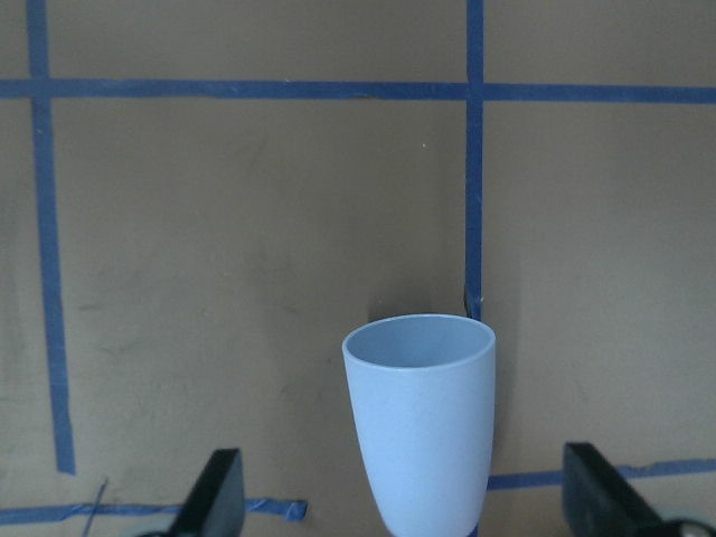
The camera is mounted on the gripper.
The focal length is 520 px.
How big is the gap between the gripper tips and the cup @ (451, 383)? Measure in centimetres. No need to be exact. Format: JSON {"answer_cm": 8}
